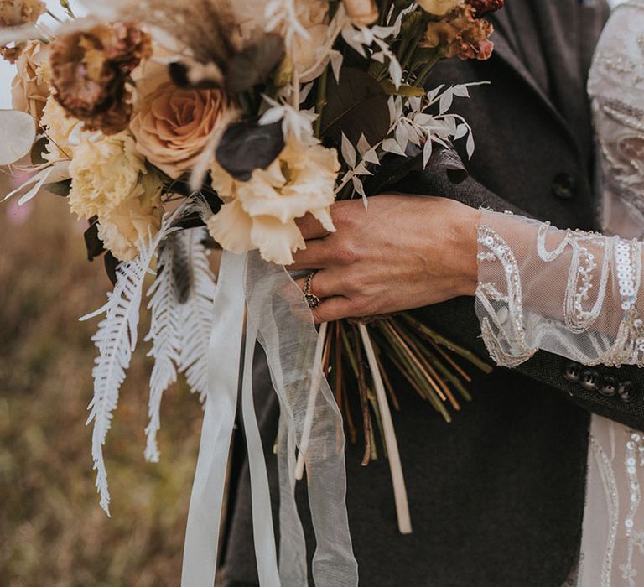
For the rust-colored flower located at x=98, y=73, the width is 67 mm.
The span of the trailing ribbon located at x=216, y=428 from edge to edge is 21 mm.
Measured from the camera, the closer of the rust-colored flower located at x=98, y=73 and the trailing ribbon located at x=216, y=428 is the rust-colored flower.
